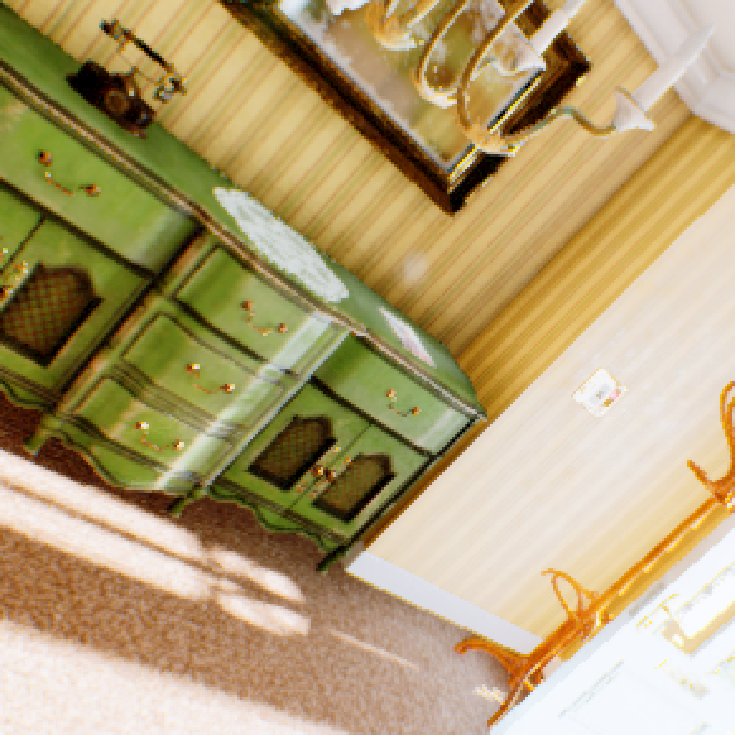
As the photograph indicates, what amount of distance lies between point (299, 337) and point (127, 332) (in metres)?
0.63

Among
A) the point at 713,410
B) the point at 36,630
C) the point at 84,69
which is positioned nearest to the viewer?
the point at 36,630

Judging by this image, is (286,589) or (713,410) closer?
(286,589)

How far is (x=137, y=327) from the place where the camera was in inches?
127

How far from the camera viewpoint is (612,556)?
482cm

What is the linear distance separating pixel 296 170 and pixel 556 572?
2480 millimetres

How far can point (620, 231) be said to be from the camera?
4.11 m

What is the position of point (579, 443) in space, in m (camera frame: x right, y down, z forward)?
(1.18, 0.42, 4.28)

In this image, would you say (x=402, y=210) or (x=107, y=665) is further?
(x=402, y=210)

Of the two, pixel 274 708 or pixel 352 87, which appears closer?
pixel 274 708

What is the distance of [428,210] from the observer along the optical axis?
4.16m

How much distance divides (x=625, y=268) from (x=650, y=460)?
1220mm

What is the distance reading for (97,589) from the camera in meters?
3.04

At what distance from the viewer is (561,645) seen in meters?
4.32

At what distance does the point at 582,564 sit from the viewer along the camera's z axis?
479 cm

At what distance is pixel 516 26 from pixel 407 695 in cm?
319

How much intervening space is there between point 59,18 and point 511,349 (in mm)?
2450

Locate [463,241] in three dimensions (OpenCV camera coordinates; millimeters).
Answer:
(534, -656, 4280)

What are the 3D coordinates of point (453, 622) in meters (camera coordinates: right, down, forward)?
(0.54, 1.55, 4.77)

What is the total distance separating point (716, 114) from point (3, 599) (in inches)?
147

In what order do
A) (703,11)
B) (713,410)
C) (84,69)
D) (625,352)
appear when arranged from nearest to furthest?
(84,69)
(703,11)
(625,352)
(713,410)

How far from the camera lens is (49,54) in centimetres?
322

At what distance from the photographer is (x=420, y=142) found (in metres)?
3.96
